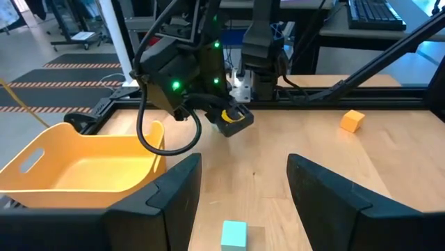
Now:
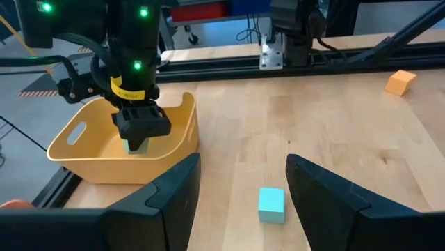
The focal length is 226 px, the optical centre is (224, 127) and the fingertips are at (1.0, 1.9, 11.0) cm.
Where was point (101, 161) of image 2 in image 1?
[56, 193]
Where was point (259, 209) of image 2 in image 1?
[221, 243]
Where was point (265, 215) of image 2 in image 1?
[227, 249]
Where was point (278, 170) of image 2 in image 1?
[243, 202]
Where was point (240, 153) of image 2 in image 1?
[206, 183]
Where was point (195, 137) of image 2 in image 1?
[162, 168]
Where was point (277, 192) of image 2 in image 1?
[240, 225]
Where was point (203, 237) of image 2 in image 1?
out of view
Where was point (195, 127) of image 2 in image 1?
[162, 156]
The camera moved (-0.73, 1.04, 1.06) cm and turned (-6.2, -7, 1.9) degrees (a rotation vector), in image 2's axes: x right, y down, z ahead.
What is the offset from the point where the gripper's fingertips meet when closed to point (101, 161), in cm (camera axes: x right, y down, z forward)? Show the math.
Match in image 1: (56, 193)
Lens distortion: small
With the camera's turn undone = (56, 193) rotated by (6.2, 7, -1.9) degrees = (101, 168)
Shift in y = 168 - 161 = 7 px, too small to triangulate
Estimated depth ≈ 28.5 cm
Right of the camera = (x - centre x) * depth / focal length = (101 - 224) * 28.5 / 226 = -15.5 cm
Down from the camera = (y - centre y) * depth / focal length = (161 - 127) * 28.5 / 226 = 4.3 cm
From the fingertips = (right, down, depth) - fingertips = (-15.5, 4.3, 28.5) - (1.0, 1.9, 11.0) = (-16.5, 2.4, 17.5) cm
Between the fingers? no
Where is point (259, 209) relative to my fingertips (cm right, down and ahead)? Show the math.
Match in image 1: (221, 243)
Lens distortion: small
With the camera's turn undone = (221, 243) rotated by (6.2, 7, -1.9) degrees = (252, 214)
Shift in x = 252 - 259 = -7 px, too small to triangulate
Estimated depth ≈ 26.1 cm
Right of the camera = (x - centre x) * depth / focal length = (259 - 224) * 26.1 / 226 = 4.0 cm
Down from the camera = (y - centre y) * depth / focal length = (209 - 127) * 26.1 / 226 = 9.5 cm
From the fingertips = (right, down, depth) - fingertips = (4.0, 9.5, 26.1) - (1.0, 1.9, 11.0) = (3.0, 7.6, 15.1) cm
Between the fingers? no
